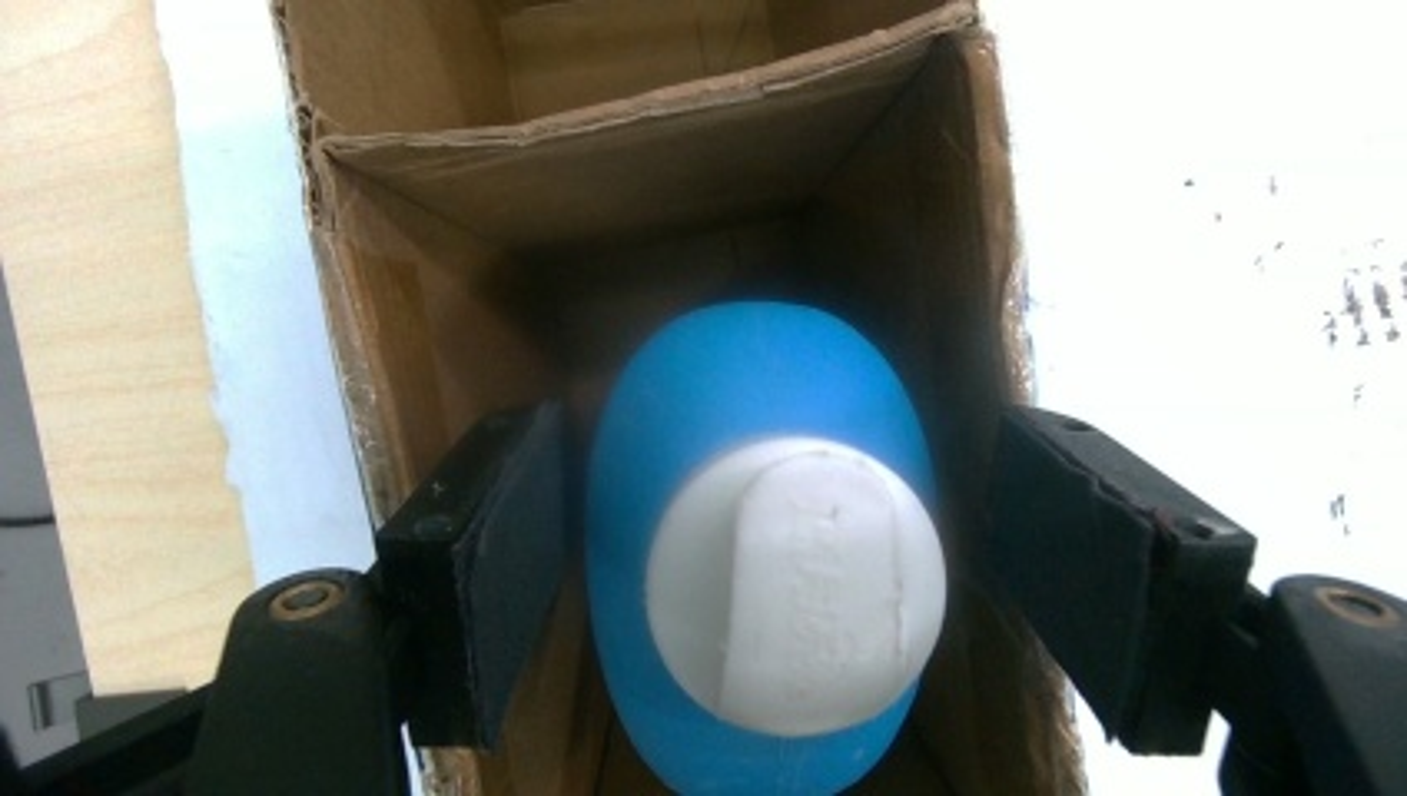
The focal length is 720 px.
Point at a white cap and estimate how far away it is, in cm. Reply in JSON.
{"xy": [798, 578], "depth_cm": 6.0}
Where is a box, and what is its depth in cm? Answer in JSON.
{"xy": [592, 164], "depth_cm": 12.3}
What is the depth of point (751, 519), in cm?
6.1
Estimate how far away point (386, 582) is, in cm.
6.6
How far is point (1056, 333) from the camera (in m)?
0.268
